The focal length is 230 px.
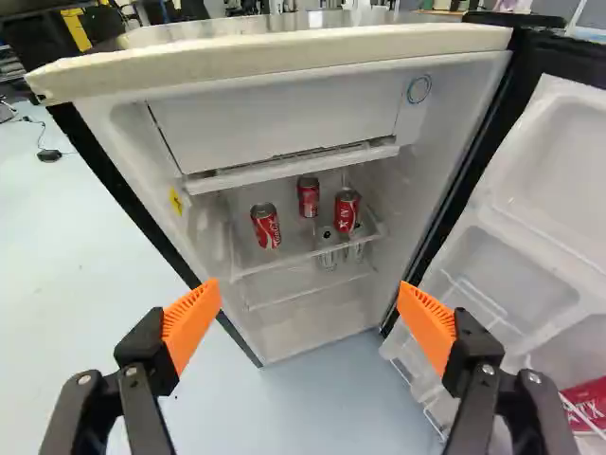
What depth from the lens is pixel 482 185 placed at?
10.34 inches

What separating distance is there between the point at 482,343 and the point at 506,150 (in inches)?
8.84

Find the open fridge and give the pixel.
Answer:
(284, 57)

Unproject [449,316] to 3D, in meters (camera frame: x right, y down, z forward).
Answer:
(0.083, 0.047, 0.137)

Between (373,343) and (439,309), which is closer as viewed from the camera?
(439,309)

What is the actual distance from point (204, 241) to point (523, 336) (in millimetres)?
480

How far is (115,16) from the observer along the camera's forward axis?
282.5 cm

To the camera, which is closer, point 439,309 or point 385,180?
point 439,309

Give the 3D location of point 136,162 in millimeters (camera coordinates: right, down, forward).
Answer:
(-175, -76, 221)

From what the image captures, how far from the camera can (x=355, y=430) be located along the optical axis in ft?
2.023

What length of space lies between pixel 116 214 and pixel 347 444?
152.6 centimetres

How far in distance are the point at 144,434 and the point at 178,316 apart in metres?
0.065

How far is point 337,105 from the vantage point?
311mm

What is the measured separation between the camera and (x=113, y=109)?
181 millimetres

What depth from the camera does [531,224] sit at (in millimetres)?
265

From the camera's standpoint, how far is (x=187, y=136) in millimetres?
276

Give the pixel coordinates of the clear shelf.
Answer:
[301,256]

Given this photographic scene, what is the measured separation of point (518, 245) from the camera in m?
0.260
